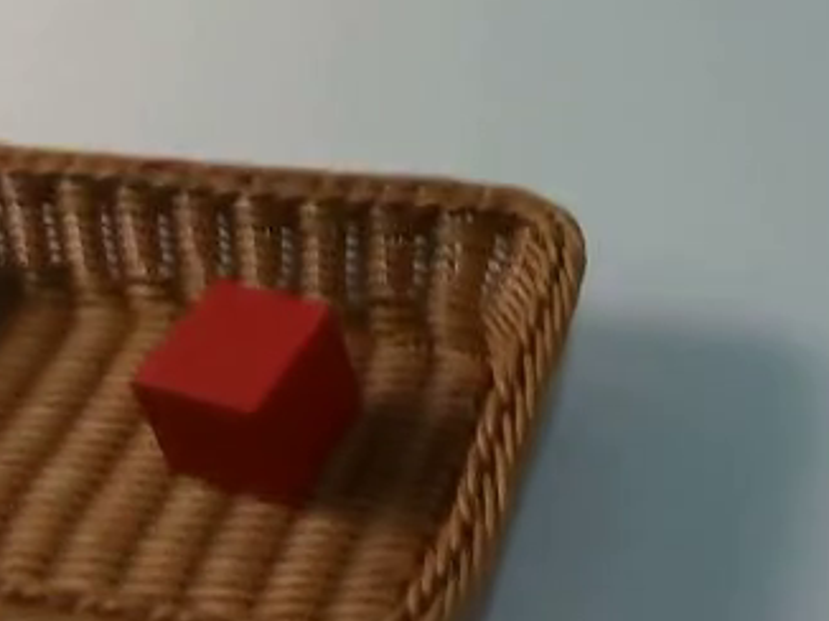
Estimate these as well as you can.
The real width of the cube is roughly 7.3 cm.
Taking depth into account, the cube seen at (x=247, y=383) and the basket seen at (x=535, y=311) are 9.6 cm apart.
